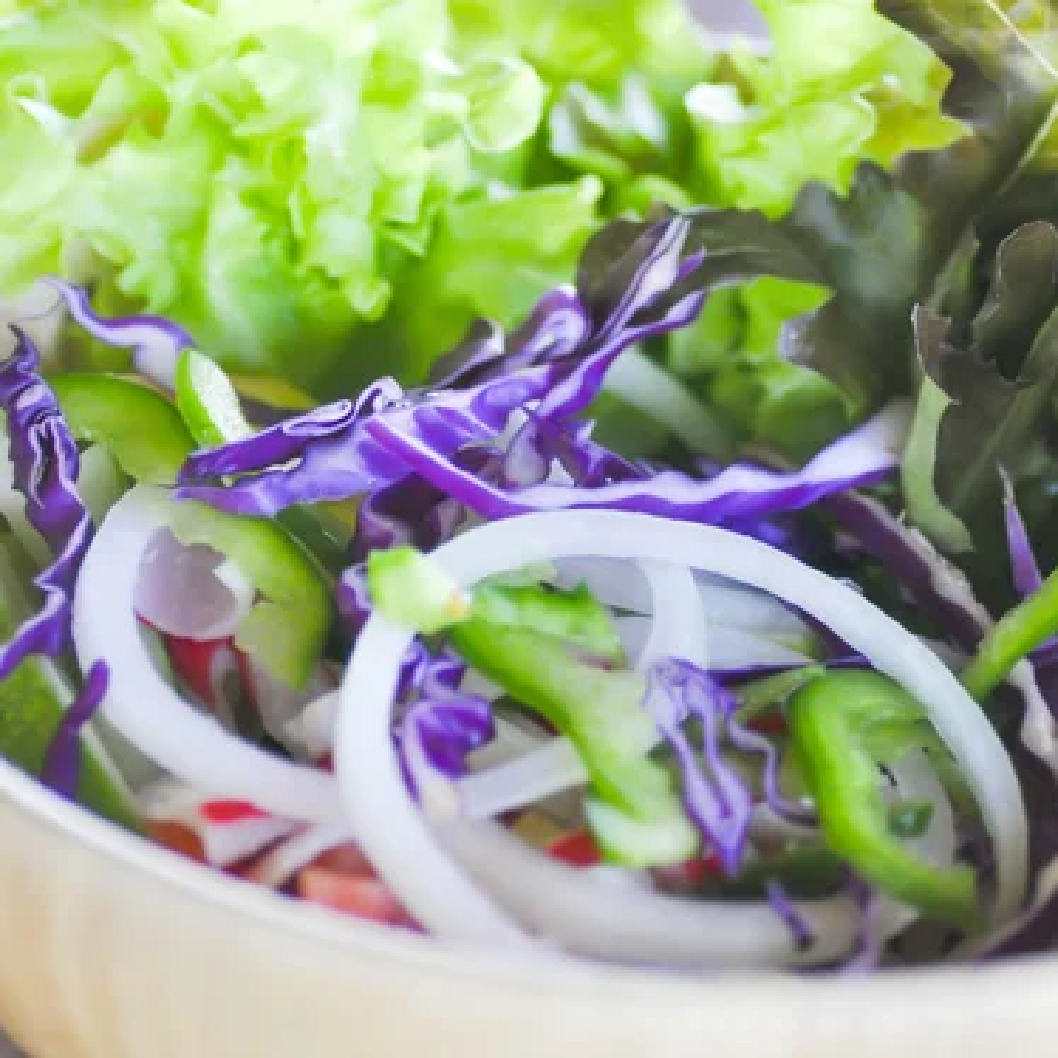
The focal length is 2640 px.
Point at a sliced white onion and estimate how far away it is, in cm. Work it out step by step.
Location: (632, 541)
Edge pixels: (338, 728), (949, 671)
Size in pixels = √((949 - 338)² + (728 - 671)²) = 614 px
Actual size ≈ 5.8 cm
Distance = focal length × actual size / size in pixels = 2640 × 5.8 / 614 = 24.9 cm
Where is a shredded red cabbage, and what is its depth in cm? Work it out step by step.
Location: (43, 504)
Edge pixels: (21, 332), (49, 657)
Size in pixels = √((49 - 21)² + (657 - 332)²) = 326 px
Actual size ≈ 3.3 cm
Distance = focal length × actual size / size in pixels = 2640 × 3.3 / 326 = 26.7 cm
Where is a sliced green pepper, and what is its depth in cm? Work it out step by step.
Location: (199, 524)
Edge pixels: (83, 374), (321, 654)
Size in pixels = √((321 - 83)² + (654 - 374)²) = 367 px
Actual size ≈ 3.7 cm
Distance = focal length × actual size / size in pixels = 2640 × 3.7 / 367 = 26.6 cm
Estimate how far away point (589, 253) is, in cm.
29.9
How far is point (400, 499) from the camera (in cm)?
27.4
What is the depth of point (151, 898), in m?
0.205
